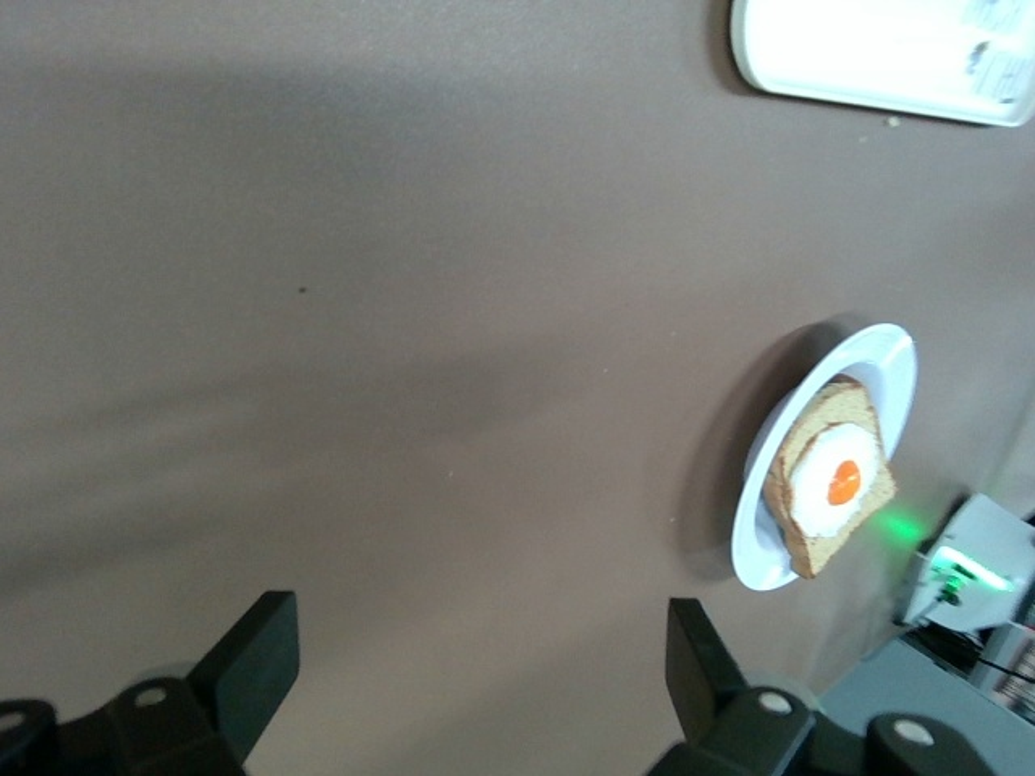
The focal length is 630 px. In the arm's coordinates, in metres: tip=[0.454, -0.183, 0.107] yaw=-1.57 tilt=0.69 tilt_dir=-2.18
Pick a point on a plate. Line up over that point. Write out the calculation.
Plate: pixel (882, 348)
Spot straight below the gripper: (333, 449)
Gap right in the picture ~ 0.382 m
Gap up in the picture ~ -0.043 m, ignoring height (the point only appears above the landing spot because of the viewpoint)
Picture right, in the arm's axes = (cos(yaw), sin(yaw)) = (cos(-1.57), sin(-1.57)) = (0.001, -1.000)
Picture up, in the arm's axes = (-sin(yaw), cos(yaw)) = (1.000, 0.001)
Move = gap right * picture right + gap up * picture up = 0.382 * (0.001, -1.000) + (-0.043) * (1.000, 0.001) = (-0.043, -0.382) m
New position = tip + move = (0.454, -0.183) + (-0.043, -0.382) = (0.411, -0.565) m
Distance to move = sqrt((-0.043)**2 + (-0.382)**2) = 0.384 m
Lined up to begin with (within 0.02 m)? 0.384 >= 0.02, so no
